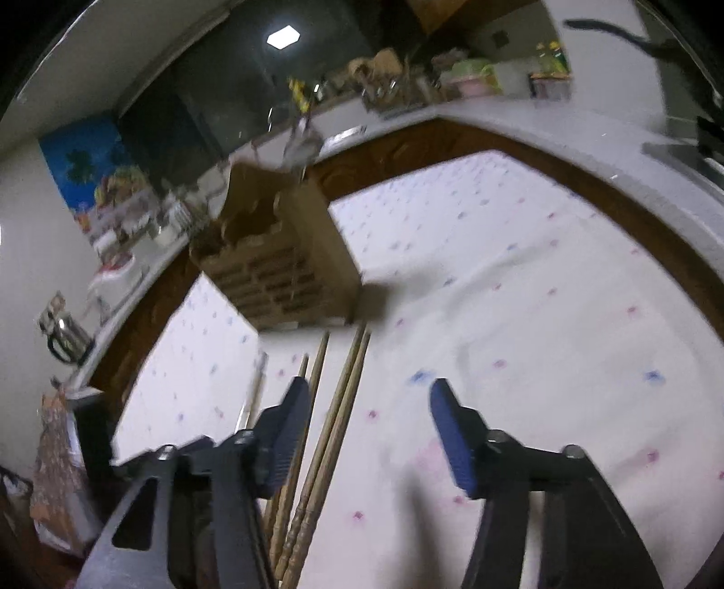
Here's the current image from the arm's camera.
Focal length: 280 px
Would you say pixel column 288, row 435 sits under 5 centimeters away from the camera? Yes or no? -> No
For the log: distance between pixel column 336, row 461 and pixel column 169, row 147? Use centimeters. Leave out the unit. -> 255.3
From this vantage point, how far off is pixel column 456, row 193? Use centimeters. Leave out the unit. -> 38.4
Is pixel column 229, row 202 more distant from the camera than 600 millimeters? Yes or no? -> No
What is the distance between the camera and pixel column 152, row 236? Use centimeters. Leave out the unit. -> 130.0
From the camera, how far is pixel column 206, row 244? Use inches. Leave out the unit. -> 10.6
